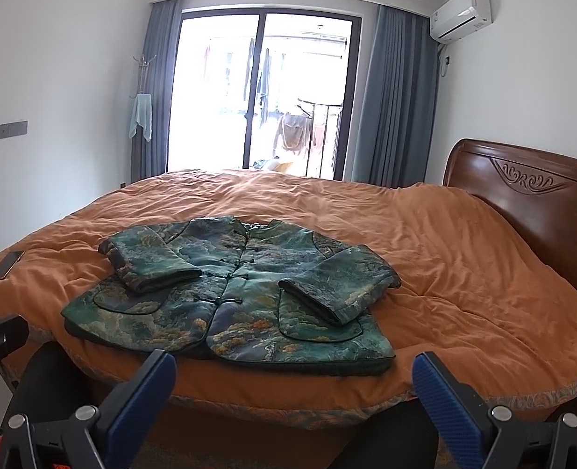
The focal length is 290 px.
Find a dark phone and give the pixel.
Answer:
(7, 266)

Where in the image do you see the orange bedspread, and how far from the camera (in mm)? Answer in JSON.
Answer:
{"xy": [476, 289], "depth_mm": 652}

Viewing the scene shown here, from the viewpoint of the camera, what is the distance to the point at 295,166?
3301 mm

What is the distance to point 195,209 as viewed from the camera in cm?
103.3

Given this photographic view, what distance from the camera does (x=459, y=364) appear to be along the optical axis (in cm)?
36.2

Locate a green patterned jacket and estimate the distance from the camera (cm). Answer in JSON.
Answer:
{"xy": [243, 299], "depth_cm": 46.8}

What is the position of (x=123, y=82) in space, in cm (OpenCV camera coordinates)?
(-167.2, -160.5, 228.0)

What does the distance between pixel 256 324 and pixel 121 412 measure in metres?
0.360

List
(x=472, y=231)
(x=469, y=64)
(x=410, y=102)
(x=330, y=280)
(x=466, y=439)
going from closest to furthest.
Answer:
(x=466, y=439), (x=330, y=280), (x=472, y=231), (x=469, y=64), (x=410, y=102)

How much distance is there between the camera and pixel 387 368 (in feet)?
1.200

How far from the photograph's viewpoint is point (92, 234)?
72.5 cm

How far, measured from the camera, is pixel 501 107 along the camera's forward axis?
1.431 m

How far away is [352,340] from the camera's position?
0.398 metres

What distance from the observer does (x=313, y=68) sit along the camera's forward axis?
294.8 cm

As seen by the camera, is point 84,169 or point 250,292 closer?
point 250,292

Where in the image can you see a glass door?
(261,93)

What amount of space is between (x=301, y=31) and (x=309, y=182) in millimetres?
2283

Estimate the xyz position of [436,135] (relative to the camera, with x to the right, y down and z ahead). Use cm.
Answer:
(151.9, -107.3, 258.2)

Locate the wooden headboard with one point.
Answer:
[570, 233]

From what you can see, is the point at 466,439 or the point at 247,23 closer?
the point at 466,439

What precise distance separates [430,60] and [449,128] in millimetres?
875

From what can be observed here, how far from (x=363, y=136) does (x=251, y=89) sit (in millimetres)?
1335
